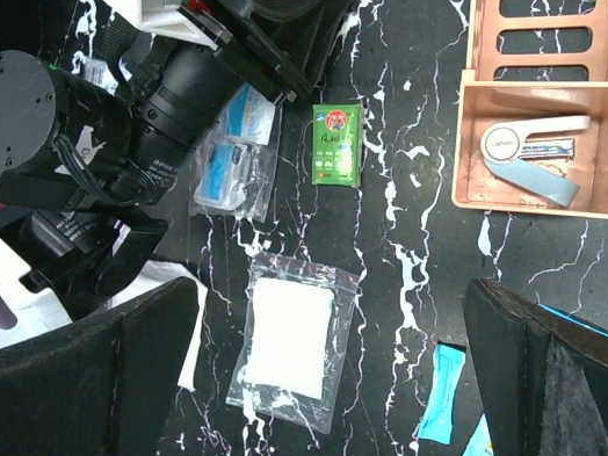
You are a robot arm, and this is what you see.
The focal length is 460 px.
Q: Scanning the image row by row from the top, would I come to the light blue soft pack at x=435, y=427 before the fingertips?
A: No.
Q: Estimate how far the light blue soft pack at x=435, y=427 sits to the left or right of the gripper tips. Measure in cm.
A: Right 6.8 cm.
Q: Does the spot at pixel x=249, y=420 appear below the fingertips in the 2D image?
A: Yes.
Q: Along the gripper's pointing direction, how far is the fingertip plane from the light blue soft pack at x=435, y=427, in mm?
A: 21 mm.
